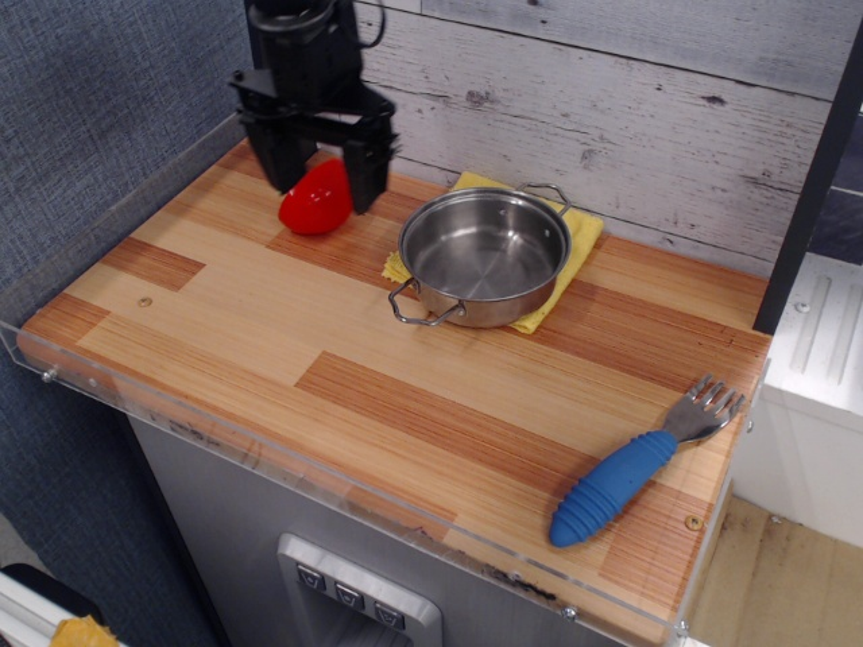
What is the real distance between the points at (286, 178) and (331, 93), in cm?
7.4
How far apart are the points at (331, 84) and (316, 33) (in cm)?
3.0
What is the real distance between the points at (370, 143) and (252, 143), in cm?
7.7
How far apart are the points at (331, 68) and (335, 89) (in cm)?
1.2
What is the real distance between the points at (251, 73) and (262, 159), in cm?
4.7
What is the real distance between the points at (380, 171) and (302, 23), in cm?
9.8
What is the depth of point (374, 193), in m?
0.463
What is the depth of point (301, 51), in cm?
39.9
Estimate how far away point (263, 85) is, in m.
0.440
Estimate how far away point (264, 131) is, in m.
0.452
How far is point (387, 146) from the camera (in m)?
0.424
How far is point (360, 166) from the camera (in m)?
0.430
